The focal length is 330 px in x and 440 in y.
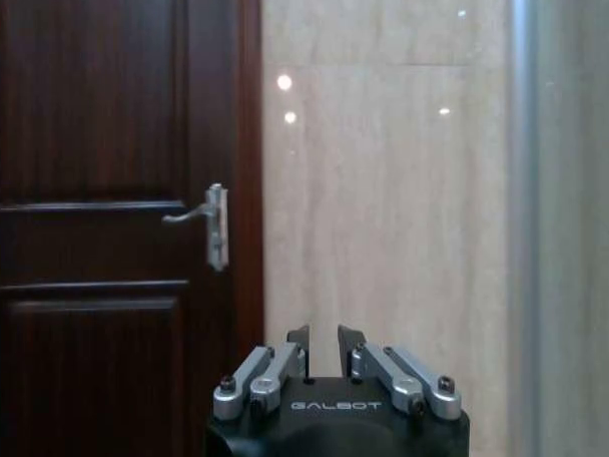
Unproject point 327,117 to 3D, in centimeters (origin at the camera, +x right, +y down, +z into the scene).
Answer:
(4.7, -17.0, 66.5)

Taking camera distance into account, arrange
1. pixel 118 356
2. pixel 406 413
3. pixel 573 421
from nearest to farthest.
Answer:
pixel 406 413 → pixel 573 421 → pixel 118 356

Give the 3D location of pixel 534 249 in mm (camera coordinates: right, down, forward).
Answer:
(465, 31, 642)

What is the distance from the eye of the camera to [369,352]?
0.532 ft

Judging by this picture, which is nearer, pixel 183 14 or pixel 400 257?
pixel 400 257

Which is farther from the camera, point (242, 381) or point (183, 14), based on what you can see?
point (183, 14)

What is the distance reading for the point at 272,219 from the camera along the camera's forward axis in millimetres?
660

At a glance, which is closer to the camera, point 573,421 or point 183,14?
point 573,421

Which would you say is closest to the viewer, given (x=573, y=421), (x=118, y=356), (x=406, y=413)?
(x=406, y=413)

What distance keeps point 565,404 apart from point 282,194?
630mm

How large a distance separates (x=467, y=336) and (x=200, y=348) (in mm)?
586

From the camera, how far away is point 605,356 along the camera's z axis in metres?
0.616

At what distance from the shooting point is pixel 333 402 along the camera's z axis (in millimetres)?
123

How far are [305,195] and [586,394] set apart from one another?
2.044ft

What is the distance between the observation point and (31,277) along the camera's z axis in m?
0.752

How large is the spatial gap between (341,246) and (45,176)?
0.693 meters

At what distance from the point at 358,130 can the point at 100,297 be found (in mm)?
650

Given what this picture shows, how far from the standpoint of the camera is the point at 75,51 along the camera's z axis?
757 millimetres

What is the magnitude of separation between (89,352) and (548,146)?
3.435ft

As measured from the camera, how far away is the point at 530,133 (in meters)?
0.660

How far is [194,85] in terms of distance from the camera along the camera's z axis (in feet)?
2.493

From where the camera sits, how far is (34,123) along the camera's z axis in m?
0.755

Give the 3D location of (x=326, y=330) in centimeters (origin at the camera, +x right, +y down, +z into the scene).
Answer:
(4.4, 15.5, 65.7)
